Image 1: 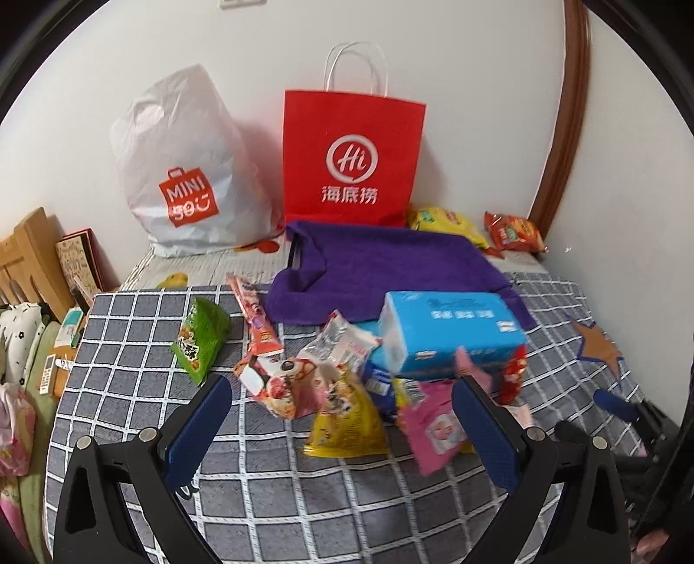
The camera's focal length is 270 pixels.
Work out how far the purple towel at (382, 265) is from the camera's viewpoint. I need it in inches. I'd estimate 17 in.
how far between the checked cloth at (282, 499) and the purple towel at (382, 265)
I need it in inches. They're about 14 in apart.
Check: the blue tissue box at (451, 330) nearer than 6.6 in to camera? No
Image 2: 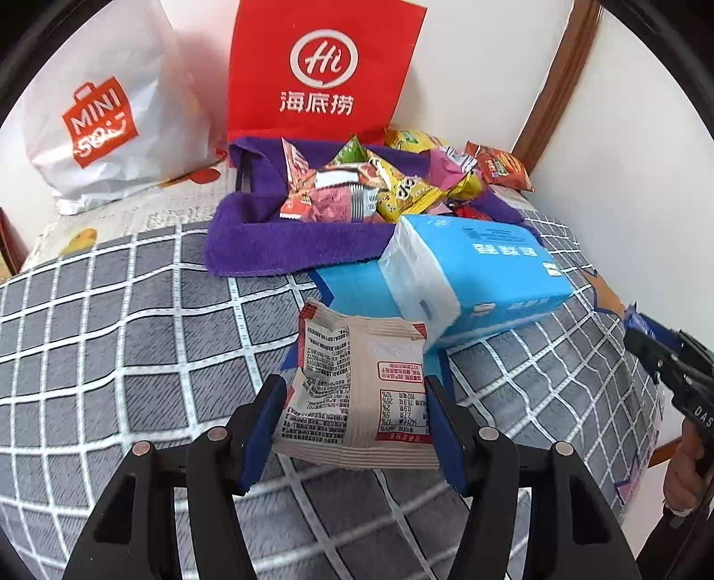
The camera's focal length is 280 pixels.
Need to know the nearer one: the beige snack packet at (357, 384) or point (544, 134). The beige snack packet at (357, 384) sits closer.
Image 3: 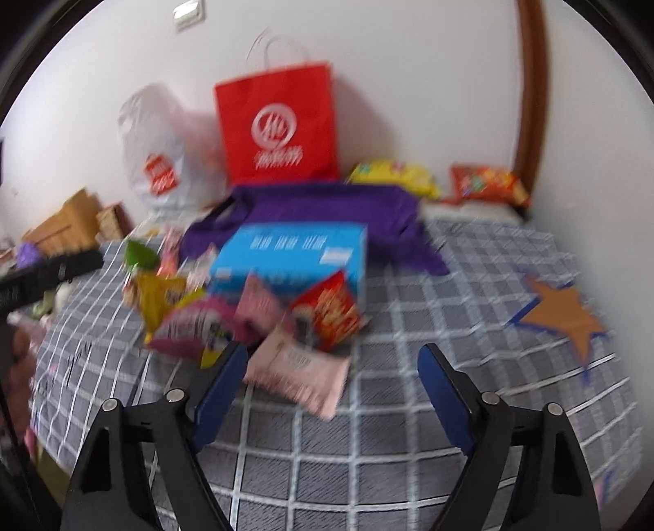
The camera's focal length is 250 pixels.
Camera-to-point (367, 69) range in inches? Approximately 16 in.
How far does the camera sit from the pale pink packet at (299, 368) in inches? Approximately 7 in.
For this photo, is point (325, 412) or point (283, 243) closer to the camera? It's point (325, 412).
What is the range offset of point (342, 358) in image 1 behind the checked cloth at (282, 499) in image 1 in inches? 4 in farther.
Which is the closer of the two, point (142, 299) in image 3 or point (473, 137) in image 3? Point (142, 299) in image 3 sits closer.
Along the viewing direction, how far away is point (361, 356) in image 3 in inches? Looks like 8 in.
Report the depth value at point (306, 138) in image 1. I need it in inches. 14 in or so.
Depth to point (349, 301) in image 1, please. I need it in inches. Maybe 12 in.
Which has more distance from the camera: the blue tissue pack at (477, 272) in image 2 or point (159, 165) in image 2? Farther: point (159, 165) in image 2
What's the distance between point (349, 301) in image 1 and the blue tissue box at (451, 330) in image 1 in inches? Somewhere around 5 in.
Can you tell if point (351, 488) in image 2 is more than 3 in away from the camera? Yes
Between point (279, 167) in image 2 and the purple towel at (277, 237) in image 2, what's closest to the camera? The purple towel at (277, 237) in image 2 is nearer the lens.
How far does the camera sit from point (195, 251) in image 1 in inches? 16 in.
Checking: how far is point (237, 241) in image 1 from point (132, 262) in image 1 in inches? The distance is about 16 in.
